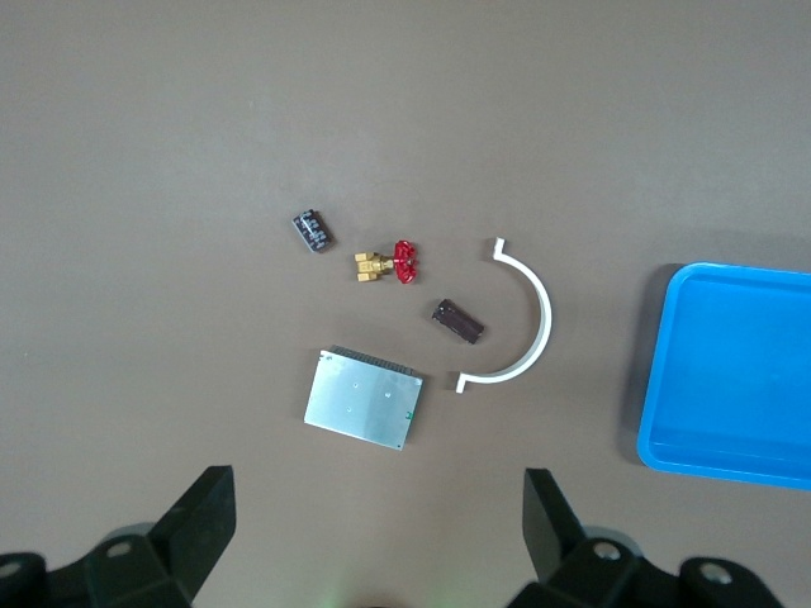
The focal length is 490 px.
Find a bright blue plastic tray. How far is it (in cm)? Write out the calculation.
Position in the image: (727, 402)
Edges: (722, 478), (750, 267)
Span in the image = sqrt((750 - 722)**2 + (478 - 267)**2) = 213 px
Physical span ~ 26.2 cm
Distance from the camera = focal length * physical span / span in the image = 490 * 26.2 / 213 = 60.3 cm
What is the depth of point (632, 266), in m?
0.60
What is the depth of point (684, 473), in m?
0.61
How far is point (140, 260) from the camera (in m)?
0.64
